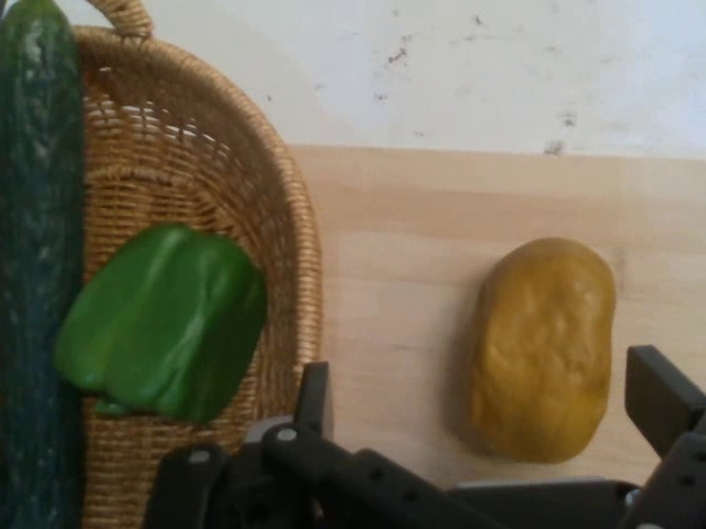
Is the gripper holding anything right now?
No, the gripper's jaws are open and don't appear to be holding anything.
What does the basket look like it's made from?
It seems to be made of woven wicker or a similar material.
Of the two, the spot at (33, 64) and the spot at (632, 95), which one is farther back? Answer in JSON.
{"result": "spot at (632, 95)"}
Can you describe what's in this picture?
A black gripper is open near a yellow-brown potato on a light wooden surface, with a green bell pepper and a long cucumber at a wicker basket on the left.
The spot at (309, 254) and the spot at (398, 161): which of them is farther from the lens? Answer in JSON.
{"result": "spot at (398, 161)"}
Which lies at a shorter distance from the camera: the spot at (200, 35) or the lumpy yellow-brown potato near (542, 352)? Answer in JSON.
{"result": "lumpy yellow-brown potato near (542, 352)"}
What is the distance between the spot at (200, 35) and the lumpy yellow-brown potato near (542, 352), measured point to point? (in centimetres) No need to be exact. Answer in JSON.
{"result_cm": 27}
